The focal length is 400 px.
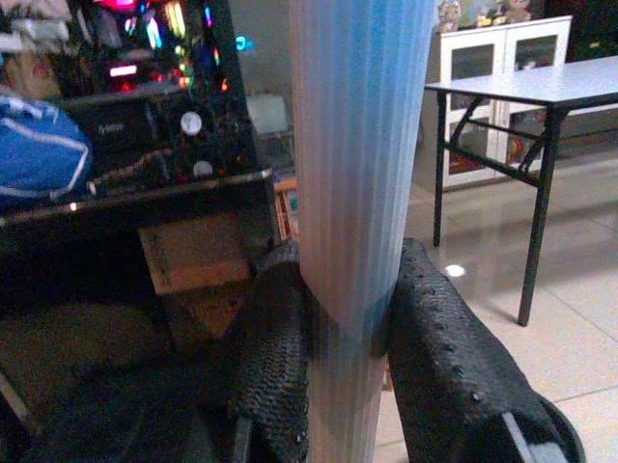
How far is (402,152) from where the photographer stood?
2.58 inches

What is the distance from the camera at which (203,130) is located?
3.268 ft

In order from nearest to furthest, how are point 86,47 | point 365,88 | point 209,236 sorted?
point 365,88 → point 209,236 → point 86,47

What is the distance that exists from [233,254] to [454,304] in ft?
2.901

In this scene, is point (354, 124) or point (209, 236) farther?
point (209, 236)

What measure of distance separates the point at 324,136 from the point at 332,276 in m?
0.026

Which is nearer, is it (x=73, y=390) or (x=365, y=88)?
(x=365, y=88)

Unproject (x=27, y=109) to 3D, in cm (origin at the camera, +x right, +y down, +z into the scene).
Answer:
(-58.0, -24.5, 80.3)

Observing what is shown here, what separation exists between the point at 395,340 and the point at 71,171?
33.91 inches

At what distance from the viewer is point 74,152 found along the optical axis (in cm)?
77.6

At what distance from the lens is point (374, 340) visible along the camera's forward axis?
8.2 centimetres

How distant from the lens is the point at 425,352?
0.209ft

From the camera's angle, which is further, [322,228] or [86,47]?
[86,47]

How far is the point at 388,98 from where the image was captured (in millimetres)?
60

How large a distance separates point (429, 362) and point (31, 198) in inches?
34.09

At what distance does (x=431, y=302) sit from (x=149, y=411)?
97.6cm

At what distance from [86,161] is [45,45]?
0.616 metres

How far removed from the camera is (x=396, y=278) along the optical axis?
7.9 cm

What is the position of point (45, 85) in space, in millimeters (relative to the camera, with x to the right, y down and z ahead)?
(-806, -438, 1194)

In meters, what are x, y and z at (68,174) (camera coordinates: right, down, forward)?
(-0.475, -0.108, 0.767)

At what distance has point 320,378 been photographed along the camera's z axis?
91mm

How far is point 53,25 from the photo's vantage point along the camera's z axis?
114.2 centimetres

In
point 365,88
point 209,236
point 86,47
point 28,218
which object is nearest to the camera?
point 365,88
